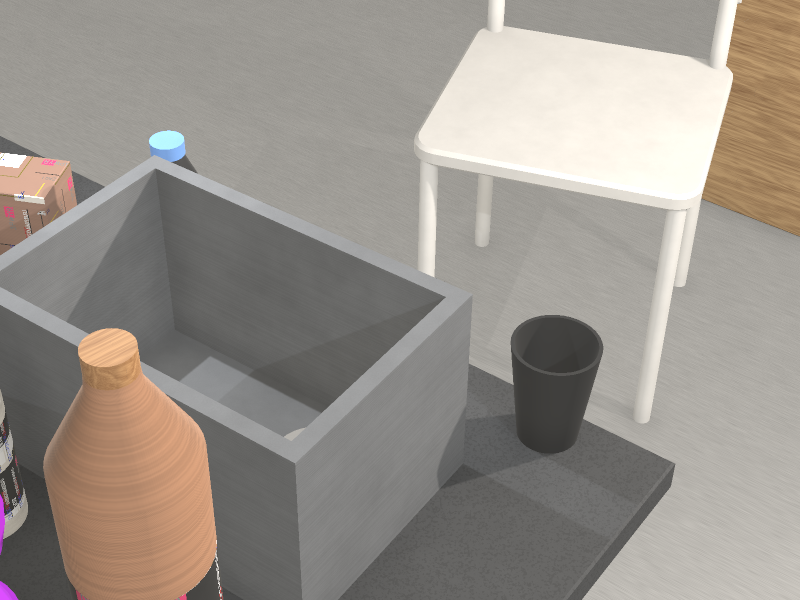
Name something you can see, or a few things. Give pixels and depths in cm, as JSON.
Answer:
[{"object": "cup", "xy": [551, 394], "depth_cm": 102.5}]

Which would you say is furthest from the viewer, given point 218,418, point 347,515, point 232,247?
point 232,247

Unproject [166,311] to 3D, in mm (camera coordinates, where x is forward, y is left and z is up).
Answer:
(1160, 198, -10)

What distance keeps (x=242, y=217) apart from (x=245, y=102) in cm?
204.0

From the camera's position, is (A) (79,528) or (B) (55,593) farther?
(B) (55,593)

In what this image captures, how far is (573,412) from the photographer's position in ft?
3.428

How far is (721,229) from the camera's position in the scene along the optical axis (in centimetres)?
269.0

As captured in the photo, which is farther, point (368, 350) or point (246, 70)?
point (246, 70)

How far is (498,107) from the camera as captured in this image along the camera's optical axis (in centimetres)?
215.7

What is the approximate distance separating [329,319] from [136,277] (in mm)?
173

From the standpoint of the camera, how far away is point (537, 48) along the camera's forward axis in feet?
7.558

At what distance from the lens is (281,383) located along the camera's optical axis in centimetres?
112.9

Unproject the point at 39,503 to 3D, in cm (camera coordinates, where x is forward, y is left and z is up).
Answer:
(102.9, 27.1, -15.3)

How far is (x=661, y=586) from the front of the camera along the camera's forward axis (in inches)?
78.99

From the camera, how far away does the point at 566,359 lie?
1078 millimetres

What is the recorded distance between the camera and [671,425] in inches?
89.20

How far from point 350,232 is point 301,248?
5.412ft

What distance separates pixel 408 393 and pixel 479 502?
0.148 meters
